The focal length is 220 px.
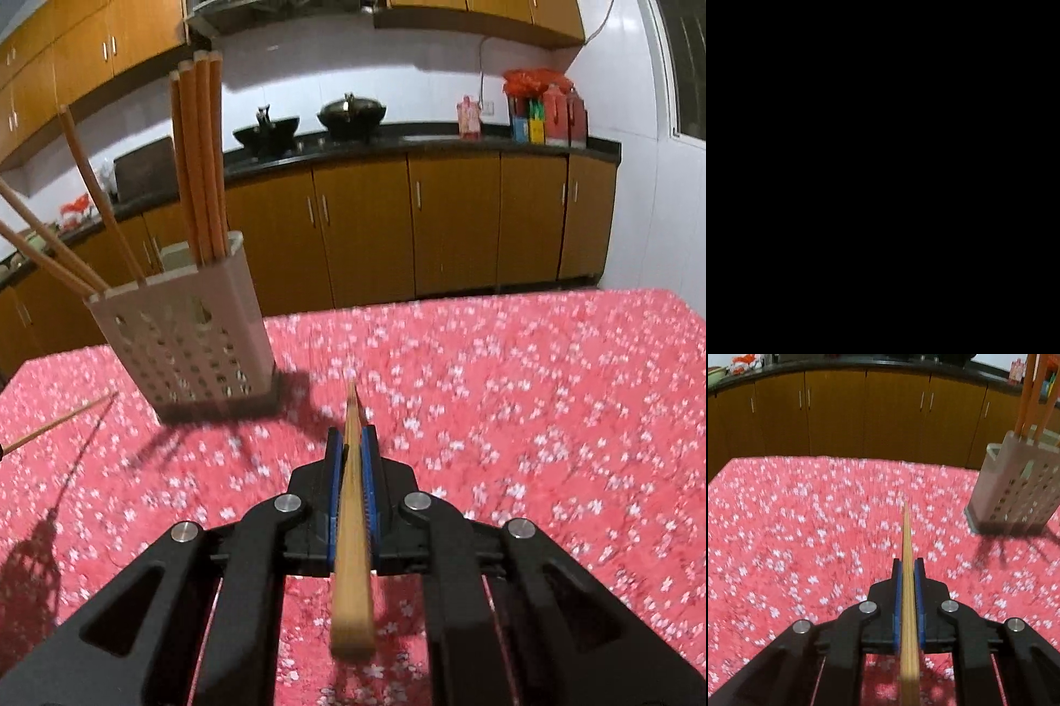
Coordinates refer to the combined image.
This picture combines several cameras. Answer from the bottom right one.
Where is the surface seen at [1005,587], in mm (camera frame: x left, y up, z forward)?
(-136, -68, 212)

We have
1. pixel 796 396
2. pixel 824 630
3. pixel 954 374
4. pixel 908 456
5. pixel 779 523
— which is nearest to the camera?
pixel 824 630

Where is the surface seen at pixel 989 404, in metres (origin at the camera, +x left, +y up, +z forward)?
(-0.668, 0.808, 1.084)

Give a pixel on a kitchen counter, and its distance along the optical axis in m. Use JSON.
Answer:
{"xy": [839, 360], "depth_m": 0.986}

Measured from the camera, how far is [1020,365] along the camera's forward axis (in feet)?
3.75

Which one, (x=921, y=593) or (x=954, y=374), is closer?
(x=921, y=593)

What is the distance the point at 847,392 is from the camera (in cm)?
107.1

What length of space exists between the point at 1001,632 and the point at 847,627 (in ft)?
0.18

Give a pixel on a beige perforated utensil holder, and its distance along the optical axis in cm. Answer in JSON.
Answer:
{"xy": [1031, 491], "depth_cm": 21.0}

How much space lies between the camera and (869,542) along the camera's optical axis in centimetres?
25.1

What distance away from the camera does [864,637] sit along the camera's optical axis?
6.8 cm

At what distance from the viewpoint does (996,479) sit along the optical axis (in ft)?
0.68

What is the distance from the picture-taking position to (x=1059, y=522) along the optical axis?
0.29 meters

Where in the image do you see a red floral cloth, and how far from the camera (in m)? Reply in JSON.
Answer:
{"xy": [769, 550], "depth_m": 0.231}

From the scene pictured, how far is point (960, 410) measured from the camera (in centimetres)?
113.9

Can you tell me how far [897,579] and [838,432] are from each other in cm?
137.0

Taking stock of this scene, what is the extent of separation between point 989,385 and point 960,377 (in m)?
0.20

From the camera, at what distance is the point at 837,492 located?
0.31 m

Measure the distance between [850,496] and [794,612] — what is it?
7.00 inches

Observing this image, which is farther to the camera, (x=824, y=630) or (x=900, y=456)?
(x=900, y=456)

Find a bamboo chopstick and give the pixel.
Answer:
[908, 543]
